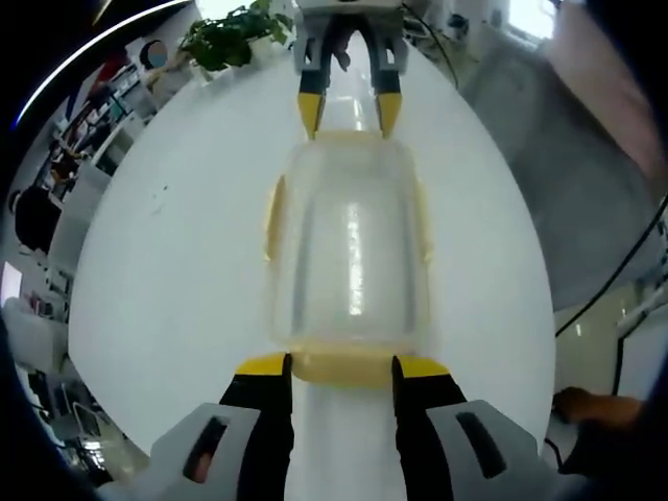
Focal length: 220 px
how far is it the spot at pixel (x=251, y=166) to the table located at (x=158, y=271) 21.8 cm.
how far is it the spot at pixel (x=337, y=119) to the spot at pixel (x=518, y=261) 32.6 cm.
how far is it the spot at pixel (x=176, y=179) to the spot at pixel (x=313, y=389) 43.1 cm.
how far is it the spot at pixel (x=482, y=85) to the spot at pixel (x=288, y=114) 38.6 cm.
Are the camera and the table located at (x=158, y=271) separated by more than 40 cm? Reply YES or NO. NO.
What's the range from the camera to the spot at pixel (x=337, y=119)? 31.4 cm.
